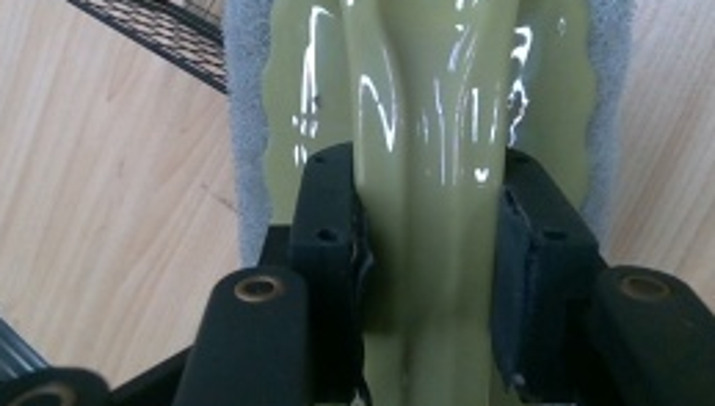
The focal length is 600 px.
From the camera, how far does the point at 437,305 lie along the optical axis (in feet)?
0.293

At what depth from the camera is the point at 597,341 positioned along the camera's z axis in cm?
7.1

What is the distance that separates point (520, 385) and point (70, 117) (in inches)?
13.12

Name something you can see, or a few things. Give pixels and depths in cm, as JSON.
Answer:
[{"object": "scrubber", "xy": [432, 106], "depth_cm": 8.4}]

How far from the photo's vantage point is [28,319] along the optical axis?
0.378 m

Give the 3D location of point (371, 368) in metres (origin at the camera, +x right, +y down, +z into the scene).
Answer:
(0.002, 0.025, 0.093)

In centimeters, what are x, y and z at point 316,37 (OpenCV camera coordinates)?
(-0.7, -2.7, 9.6)

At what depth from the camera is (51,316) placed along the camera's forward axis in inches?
14.53

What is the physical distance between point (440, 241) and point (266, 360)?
0.035 meters

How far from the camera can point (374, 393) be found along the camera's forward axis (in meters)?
0.094

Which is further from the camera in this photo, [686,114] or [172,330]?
[172,330]

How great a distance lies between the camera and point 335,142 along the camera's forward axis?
0.342 feet

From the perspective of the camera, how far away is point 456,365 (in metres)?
0.091

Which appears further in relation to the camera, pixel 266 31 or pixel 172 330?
pixel 172 330

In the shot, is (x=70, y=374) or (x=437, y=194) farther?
(x=437, y=194)

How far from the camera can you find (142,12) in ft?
0.903

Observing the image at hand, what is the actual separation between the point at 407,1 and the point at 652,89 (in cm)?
16.9

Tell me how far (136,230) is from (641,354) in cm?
30.8
